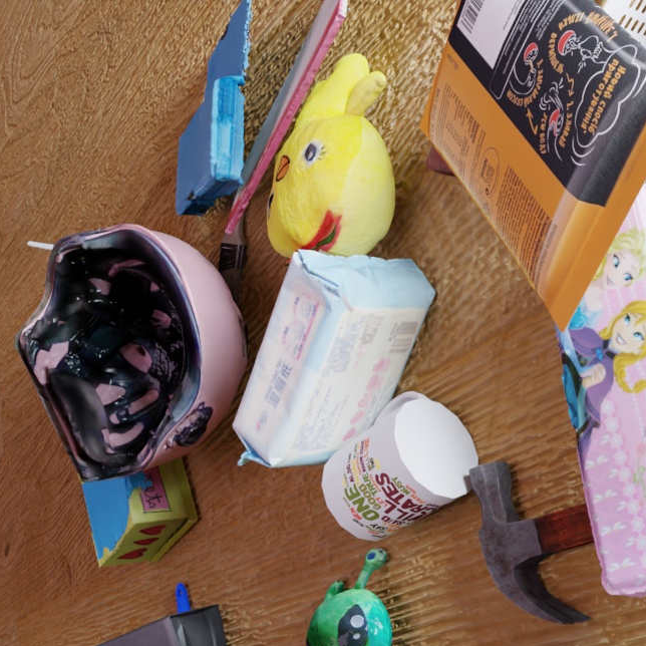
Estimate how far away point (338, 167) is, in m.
0.696
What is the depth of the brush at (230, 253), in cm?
92.1
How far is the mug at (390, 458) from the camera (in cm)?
67.6
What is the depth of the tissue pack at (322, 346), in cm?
70.5
